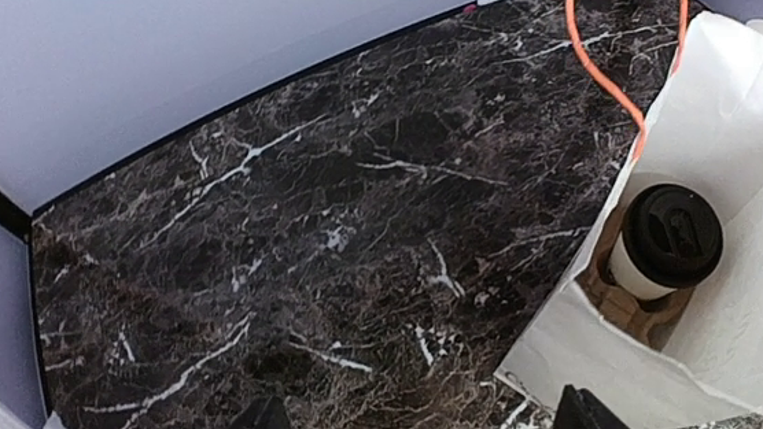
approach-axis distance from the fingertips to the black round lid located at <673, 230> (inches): 8.4
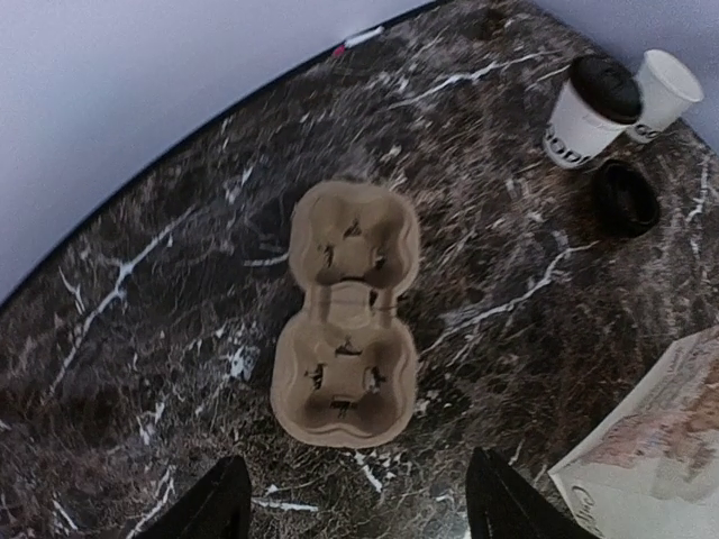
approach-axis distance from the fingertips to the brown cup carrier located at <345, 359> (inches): 7.9
